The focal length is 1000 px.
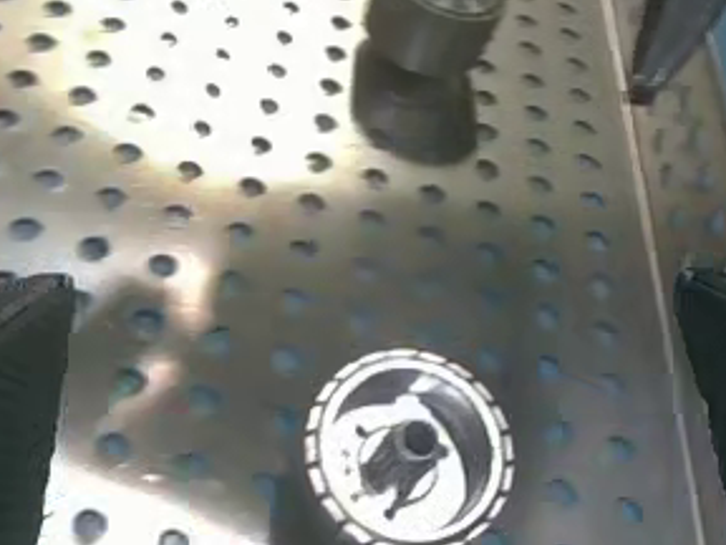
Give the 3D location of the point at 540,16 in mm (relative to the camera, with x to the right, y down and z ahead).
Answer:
(56, -81, 317)

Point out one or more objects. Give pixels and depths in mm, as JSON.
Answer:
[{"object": "roller", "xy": [409, 452], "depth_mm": 172}]

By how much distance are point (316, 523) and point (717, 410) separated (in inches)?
3.80

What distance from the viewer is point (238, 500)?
184mm

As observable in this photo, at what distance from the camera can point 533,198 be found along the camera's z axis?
0.854ft

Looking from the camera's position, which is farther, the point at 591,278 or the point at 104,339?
the point at 591,278

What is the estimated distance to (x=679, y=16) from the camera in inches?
5.72

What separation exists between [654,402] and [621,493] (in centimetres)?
2.8

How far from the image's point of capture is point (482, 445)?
17.9 centimetres

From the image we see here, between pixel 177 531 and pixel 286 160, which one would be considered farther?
pixel 286 160

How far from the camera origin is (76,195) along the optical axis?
218 mm

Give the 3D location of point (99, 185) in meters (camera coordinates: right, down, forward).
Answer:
(-0.060, -0.020, 0.221)

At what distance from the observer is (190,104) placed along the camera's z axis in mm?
247

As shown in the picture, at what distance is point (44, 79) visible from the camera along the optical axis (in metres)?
0.237

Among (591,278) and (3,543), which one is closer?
(3,543)

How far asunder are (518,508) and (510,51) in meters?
0.149

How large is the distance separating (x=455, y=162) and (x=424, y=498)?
10.9cm

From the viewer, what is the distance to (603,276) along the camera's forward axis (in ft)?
0.828
